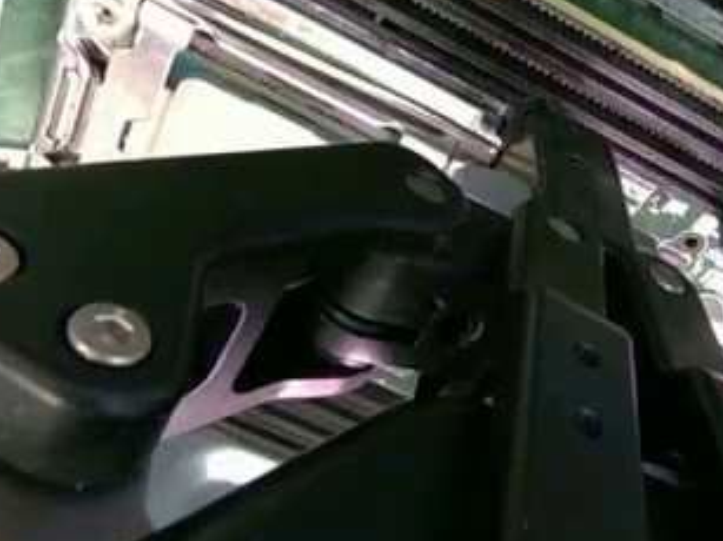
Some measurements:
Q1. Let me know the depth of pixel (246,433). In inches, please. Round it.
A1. I'd estimate 10 in.

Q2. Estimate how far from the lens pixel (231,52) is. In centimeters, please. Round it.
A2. Its depth is about 17 cm.

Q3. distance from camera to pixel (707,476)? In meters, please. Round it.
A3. Depth: 0.09 m.

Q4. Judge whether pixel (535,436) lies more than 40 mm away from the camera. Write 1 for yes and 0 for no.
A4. 1

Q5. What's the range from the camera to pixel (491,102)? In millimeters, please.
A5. Roughly 163 mm.

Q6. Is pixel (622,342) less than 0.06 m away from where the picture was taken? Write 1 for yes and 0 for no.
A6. 0

